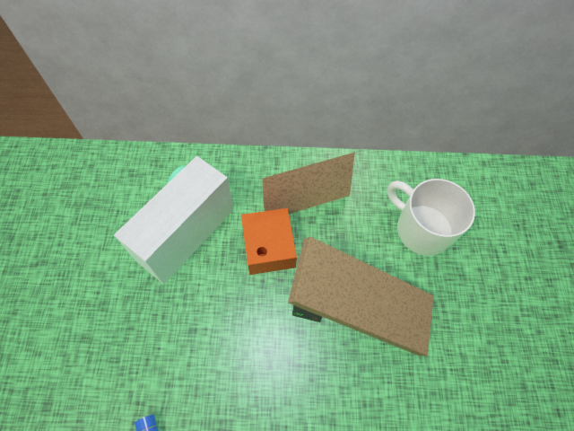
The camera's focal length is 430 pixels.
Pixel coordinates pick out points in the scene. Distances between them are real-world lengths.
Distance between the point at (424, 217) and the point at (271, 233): 8.4 in
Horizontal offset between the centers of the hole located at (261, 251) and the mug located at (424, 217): 8.7 in
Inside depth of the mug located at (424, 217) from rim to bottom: 2.6 in
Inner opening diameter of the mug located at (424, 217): 2.9 in
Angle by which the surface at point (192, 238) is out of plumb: 0 deg
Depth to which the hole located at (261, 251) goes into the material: 0.9 in
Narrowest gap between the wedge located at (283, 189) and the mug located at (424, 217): 1.9 in
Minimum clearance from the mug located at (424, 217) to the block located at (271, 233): 5.3 in
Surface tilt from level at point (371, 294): 29 deg
